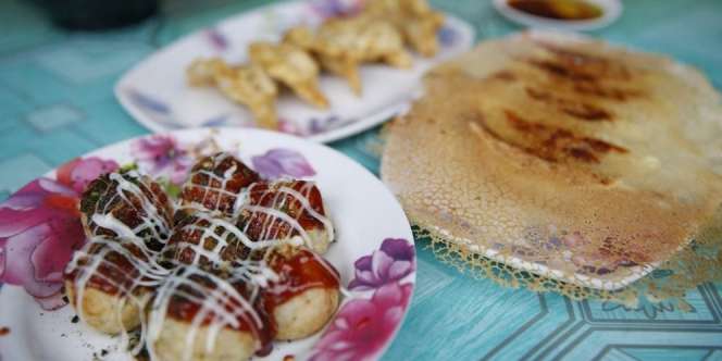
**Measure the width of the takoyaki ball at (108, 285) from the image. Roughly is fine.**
4 centimetres.

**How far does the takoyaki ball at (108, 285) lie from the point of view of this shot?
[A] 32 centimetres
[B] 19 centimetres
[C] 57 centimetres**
[A] 32 centimetres

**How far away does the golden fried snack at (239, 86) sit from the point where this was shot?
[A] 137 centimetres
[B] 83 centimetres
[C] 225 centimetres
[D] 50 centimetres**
[D] 50 centimetres

